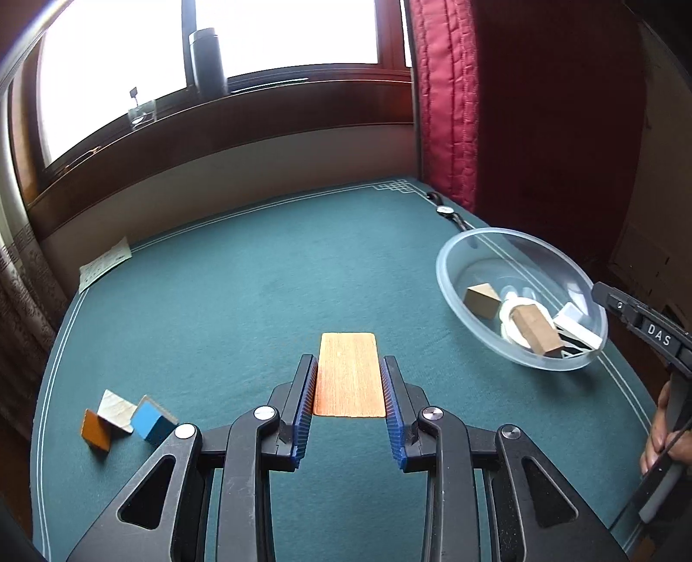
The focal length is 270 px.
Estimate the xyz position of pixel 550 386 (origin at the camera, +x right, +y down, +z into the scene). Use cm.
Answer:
(19.6, 8.9, 18.8)

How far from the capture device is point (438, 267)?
0.272 m

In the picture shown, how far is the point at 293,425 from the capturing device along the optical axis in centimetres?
7.0

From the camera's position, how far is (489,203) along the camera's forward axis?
417 mm

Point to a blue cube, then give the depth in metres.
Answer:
(149, 419), 0.157 metres

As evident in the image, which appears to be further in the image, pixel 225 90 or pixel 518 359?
pixel 225 90

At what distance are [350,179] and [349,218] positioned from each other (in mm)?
204

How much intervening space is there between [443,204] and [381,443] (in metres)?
0.409

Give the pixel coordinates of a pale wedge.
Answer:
[116, 410]

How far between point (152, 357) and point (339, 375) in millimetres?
252

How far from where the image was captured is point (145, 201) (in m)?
0.430

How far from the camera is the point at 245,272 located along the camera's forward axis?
1.097 ft

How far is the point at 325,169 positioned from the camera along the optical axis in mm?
540

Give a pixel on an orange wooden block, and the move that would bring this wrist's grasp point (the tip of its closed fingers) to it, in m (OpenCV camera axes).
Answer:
[349, 374], offset (0.002, 0.000, -0.021)

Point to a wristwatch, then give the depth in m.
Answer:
[446, 210], 0.424 m

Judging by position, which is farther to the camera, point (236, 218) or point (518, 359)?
point (236, 218)

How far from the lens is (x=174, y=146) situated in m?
0.397

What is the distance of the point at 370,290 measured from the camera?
29.7 centimetres

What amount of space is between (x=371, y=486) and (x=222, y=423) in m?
0.131

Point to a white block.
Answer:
(578, 324)

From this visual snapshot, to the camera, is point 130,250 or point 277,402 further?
point 130,250

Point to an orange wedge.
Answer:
(96, 430)

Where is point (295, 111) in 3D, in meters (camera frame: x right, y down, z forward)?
(-0.104, -0.372, 0.448)
